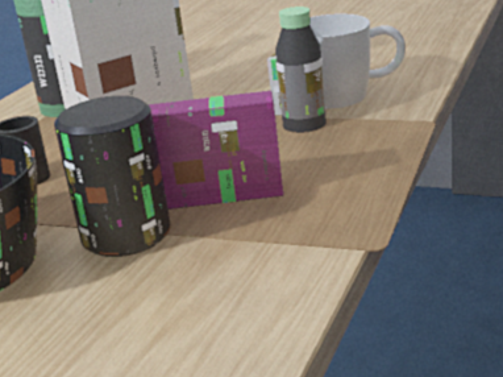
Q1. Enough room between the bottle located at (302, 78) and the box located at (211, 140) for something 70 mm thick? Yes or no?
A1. yes

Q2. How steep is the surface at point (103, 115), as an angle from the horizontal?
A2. about 0 deg

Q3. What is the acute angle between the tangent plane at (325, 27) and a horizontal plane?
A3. about 89 deg

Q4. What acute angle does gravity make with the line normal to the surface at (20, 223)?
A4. about 79 deg

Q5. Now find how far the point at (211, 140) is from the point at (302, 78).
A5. about 163 mm

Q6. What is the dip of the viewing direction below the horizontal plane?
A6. about 26 deg

